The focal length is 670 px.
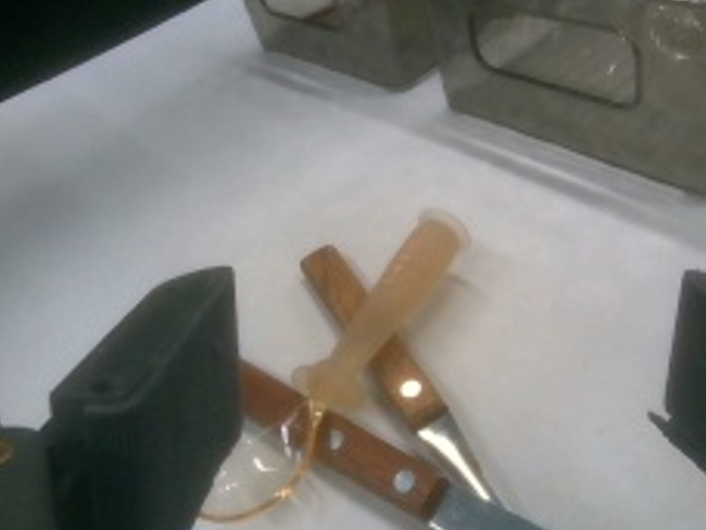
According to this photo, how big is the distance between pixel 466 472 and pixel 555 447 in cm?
2.7

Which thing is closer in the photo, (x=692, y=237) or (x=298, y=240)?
(x=692, y=237)

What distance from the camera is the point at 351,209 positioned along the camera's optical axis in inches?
11.90

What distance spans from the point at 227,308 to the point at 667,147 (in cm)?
20.3

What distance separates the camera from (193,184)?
0.35 metres

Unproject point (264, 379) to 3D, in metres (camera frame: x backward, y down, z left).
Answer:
(-0.226, 0.038, 0.029)

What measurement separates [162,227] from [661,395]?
238mm

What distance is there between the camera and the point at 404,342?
22.2 centimetres

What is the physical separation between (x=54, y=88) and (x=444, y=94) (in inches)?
12.53

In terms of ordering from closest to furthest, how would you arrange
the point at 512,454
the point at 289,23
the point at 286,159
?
the point at 512,454, the point at 286,159, the point at 289,23

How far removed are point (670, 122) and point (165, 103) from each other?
31.6cm

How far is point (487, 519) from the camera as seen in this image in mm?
171

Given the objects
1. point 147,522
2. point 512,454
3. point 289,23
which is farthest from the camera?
point 289,23

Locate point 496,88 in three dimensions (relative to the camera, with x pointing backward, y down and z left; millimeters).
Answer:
(-300, -80, -65)

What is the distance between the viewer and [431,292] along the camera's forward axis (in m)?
0.25

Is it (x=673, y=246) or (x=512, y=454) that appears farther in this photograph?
(x=673, y=246)

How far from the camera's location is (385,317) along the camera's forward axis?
21.8 centimetres

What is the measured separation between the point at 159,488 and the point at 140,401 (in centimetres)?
1.1

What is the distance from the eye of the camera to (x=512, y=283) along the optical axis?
241 mm

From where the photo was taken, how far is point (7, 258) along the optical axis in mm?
352

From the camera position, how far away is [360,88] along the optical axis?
0.38 metres

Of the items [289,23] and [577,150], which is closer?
[577,150]

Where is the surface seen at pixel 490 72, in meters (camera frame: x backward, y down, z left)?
(-0.297, -0.086, -0.062)
